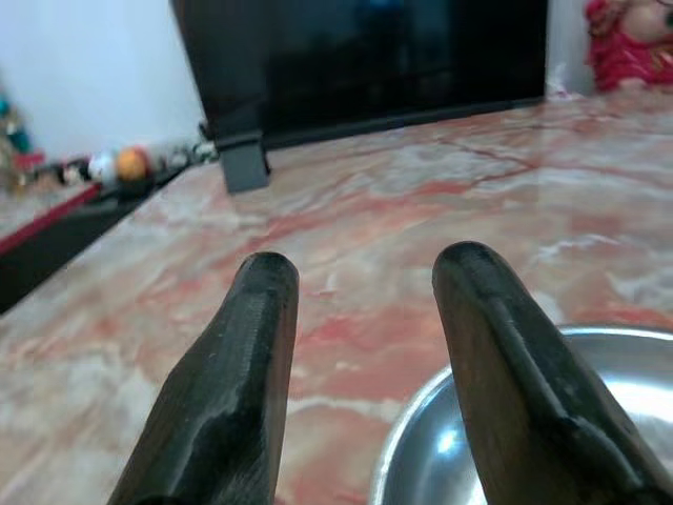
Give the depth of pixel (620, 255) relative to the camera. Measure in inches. The z-distance from the camera to pixel (620, 255) is 12.6 in.
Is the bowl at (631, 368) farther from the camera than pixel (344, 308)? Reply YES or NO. NO
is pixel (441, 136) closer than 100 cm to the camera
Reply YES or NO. YES
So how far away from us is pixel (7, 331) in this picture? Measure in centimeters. Measured from the camera, pixel (7, 331) is 40.1 cm away.
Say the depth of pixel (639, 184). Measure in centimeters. Relative to the camera, pixel (639, 184) sits at a depth of 42.0 cm.
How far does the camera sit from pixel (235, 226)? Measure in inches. The depth of pixel (235, 226) is 20.8 in.
